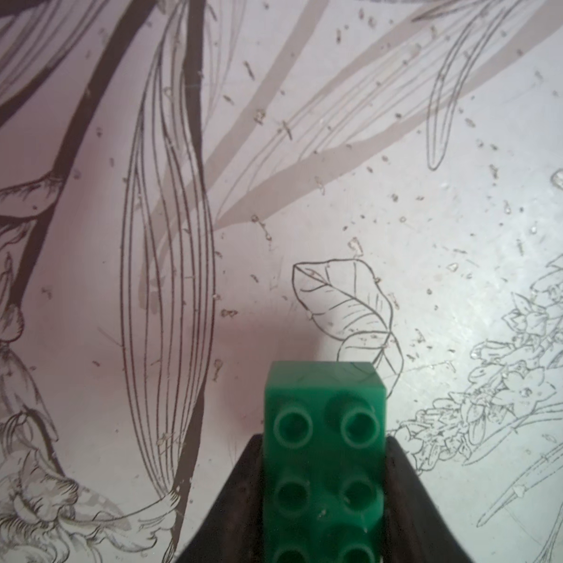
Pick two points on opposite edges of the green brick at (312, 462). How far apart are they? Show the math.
True span ≈ 3.1 cm
Opposite edges: (264, 462), (384, 463)
Apparent span = √((384 − 264)² + (463 − 462)²) = 120 px
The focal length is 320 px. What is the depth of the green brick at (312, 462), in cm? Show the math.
Depth = focal length × true span / apparent span = 320 × 3.1 / 120 = 8.3 cm
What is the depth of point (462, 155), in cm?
10.5
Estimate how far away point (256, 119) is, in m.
0.10
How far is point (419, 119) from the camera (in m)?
0.10
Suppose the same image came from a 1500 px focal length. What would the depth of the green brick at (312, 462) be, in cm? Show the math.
Depth = focal length × true span / apparent span = 1500 × 3.1 / 120 = 38.8 cm
